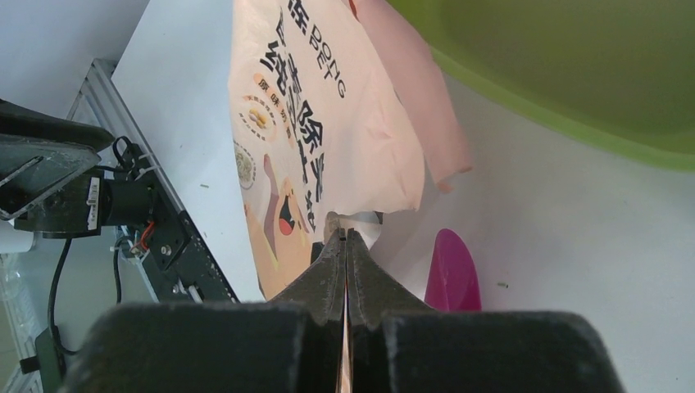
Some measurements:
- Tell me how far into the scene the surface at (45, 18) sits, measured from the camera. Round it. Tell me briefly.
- The estimated depth of the surface at (45, 18) from the camera is 54 cm.
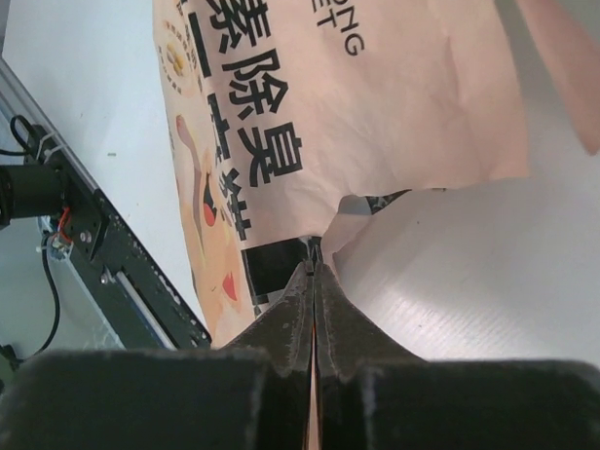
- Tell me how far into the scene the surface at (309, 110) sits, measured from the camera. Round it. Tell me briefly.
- The estimated depth of the surface at (309, 110) from the camera is 14 cm.
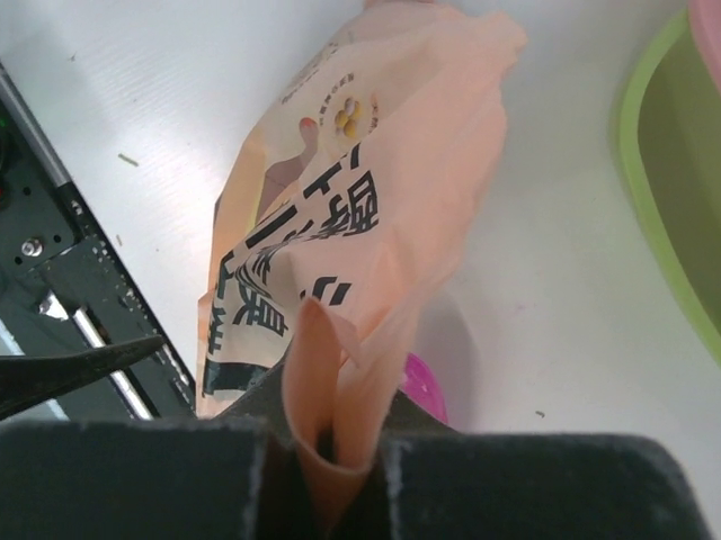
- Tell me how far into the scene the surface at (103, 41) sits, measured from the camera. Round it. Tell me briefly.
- The estimated depth of the surface at (103, 41) from the camera is 33 cm.
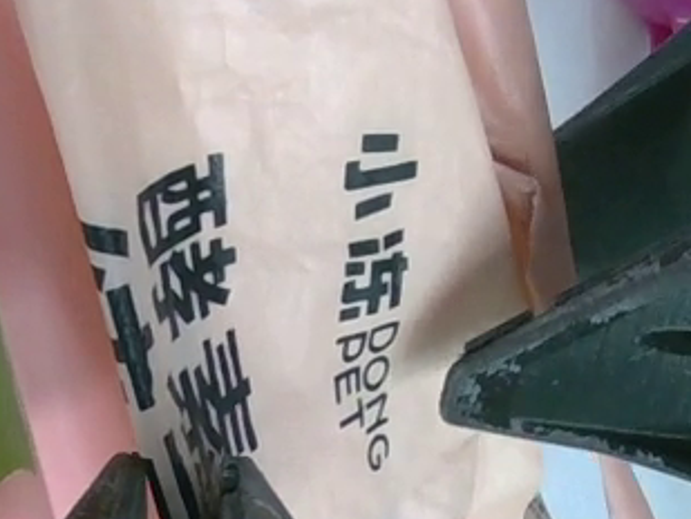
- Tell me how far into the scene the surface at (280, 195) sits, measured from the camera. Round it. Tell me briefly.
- The estimated depth of the surface at (280, 195) from the camera is 15 cm.
